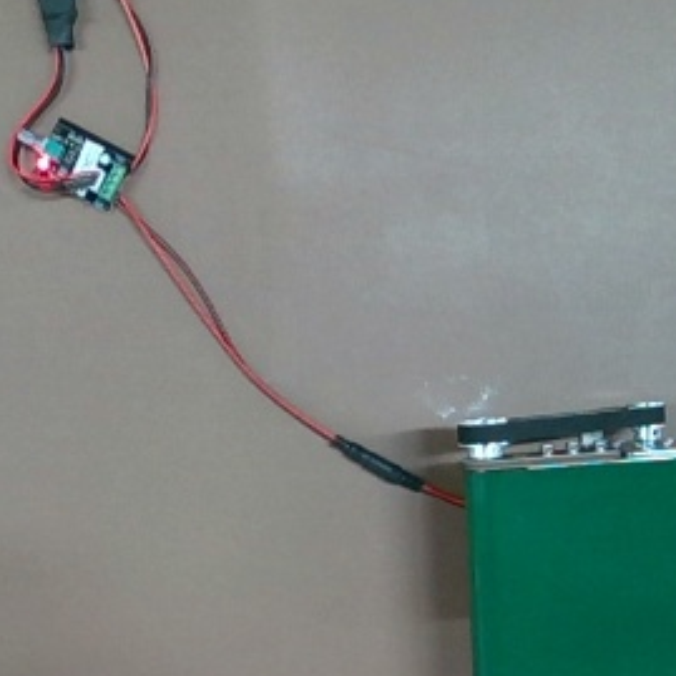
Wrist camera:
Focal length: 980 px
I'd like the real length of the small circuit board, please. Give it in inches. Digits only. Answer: 2.0
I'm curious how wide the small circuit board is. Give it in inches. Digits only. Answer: 1.4
